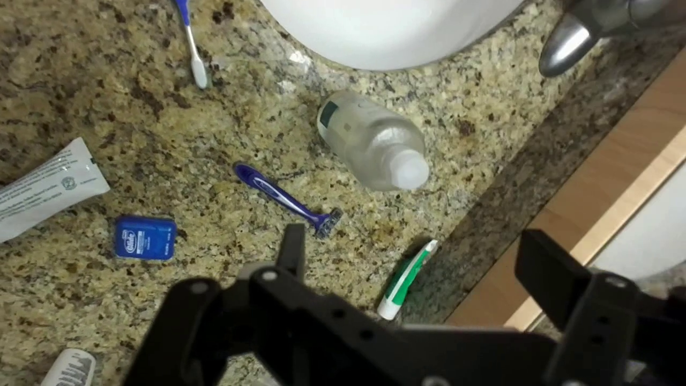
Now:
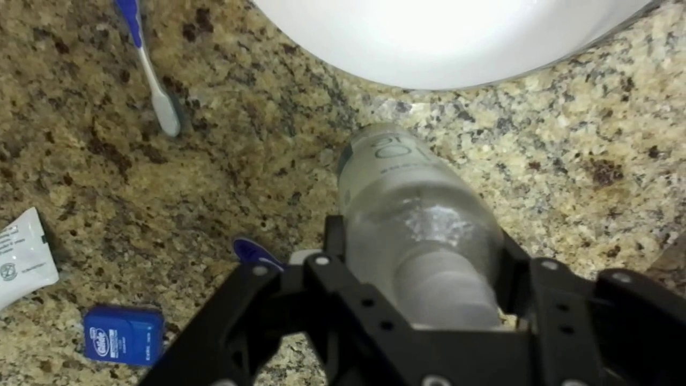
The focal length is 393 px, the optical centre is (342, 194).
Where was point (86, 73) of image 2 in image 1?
[137, 38]
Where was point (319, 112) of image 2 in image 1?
[300, 79]
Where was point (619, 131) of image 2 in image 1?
[474, 103]
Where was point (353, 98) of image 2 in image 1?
[322, 72]
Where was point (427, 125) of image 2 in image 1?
[367, 93]
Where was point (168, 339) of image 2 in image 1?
[177, 242]
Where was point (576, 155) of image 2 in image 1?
[451, 117]
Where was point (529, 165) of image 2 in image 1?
[425, 121]
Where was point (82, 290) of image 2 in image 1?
[112, 204]
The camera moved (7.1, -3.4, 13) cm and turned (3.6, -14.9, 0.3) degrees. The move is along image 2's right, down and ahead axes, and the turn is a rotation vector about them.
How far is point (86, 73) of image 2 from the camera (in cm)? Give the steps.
Match in image 1: (137, 38)
Lens distortion: small
Without the rotation = (137, 38) rotated by (-3.6, 14.9, -0.3) degrees = (256, 79)
Parallax in x = 256 - 86 = 170 px
Pixels from centre = 256 - 342 = -86 px
Depth = (focal length * move right - pixels from centre * move ahead) / parallax = (393 * 7.1 - (-86) * 13) / 170 = (2790.3 - (-1118)) / 170 = 3908.3 / 170 = 23.0 cm
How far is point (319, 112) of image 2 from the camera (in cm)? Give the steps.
Match in image 1: (300, 79)
Lens distortion: small
Without the rotation = (300, 79) rotated by (-3.6, 14.9, -0.3) degrees = (402, 105)
Parallax in x = 402 - 319 = 83 px
Pixels from centre = 402 - 342 = 60 px
Depth = (focal length * move right - pixels from centre * move ahead) / parallax = (393 * 7.1 - 60 * 13) / 83 = (2790.3 - 780) / 83 = 2010.3 / 83 = 24.2 cm
